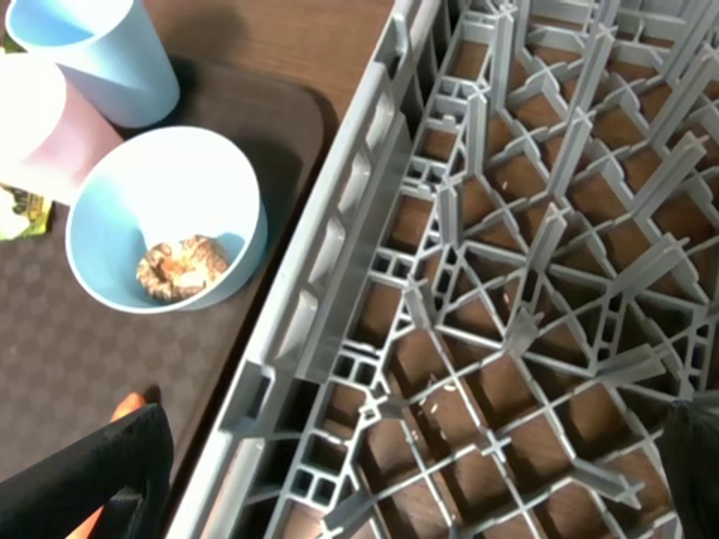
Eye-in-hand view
Would the jaws have to travel up or down in the wrist-cam image to be aimed directly at the pink cup @ (29,136)?
Answer:
Up.
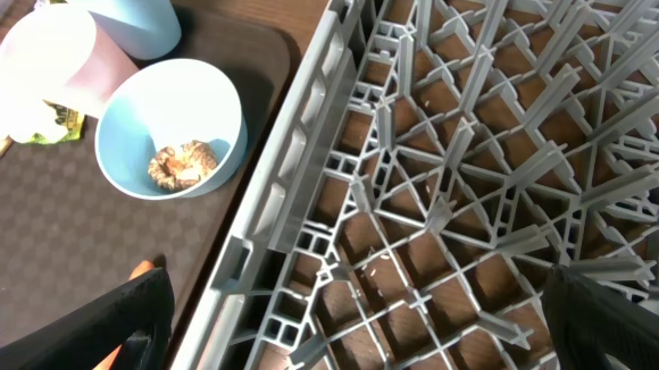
Would the jaws have to travel up or down in the wrist-cam image to be aimed directly at the pink cup @ (66,67)?
Answer:
Up.
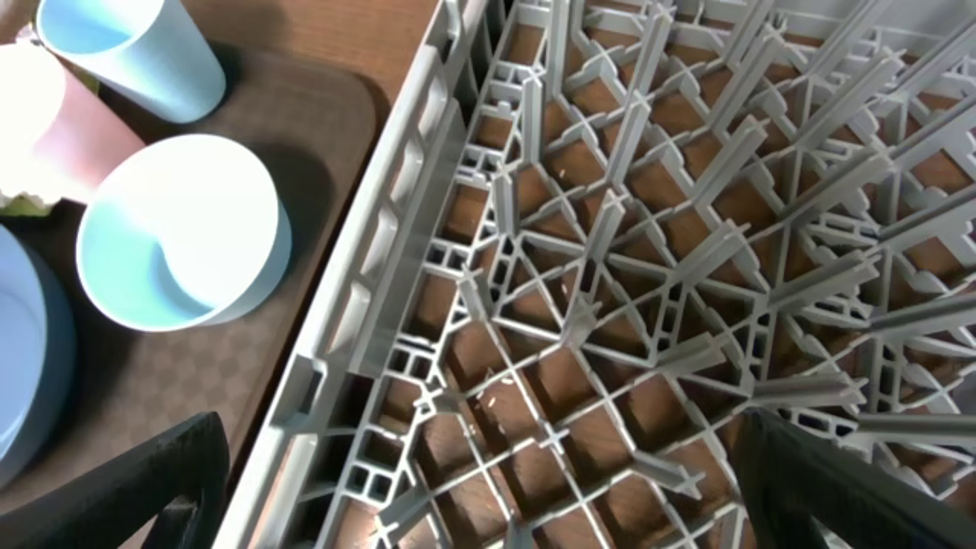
Would the jaws have to travel up or down in the wrist-cam image to be aimed directly at the pink cup @ (69,142)?
Answer:
Up.
